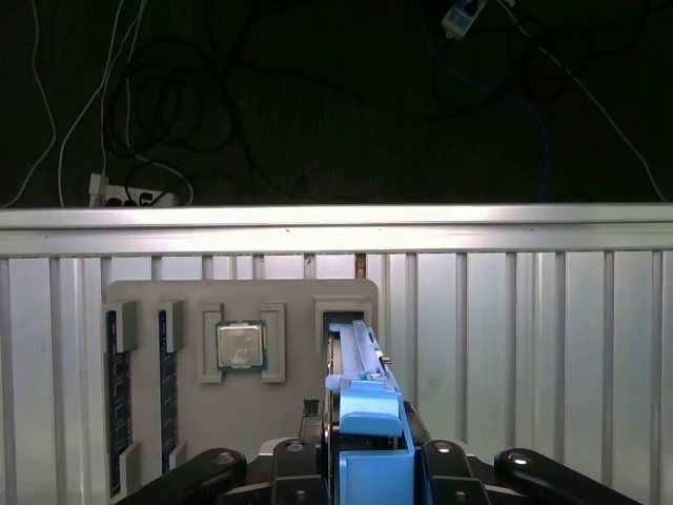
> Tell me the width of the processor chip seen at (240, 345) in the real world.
About 3.6cm.
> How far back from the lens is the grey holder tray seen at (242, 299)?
About 31.5cm.
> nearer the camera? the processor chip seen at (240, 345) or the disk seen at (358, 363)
The disk.
